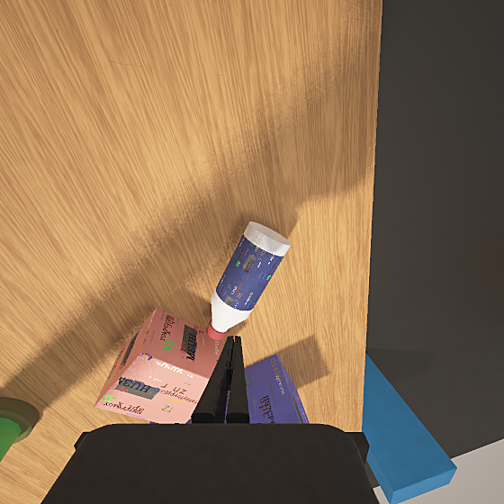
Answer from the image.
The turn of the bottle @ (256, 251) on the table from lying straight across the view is 63°.
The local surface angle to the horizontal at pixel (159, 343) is 90°.
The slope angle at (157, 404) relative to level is 0°.
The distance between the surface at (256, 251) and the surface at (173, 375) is 18 centimeters.
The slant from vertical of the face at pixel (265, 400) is 0°.
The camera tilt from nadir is 26°.
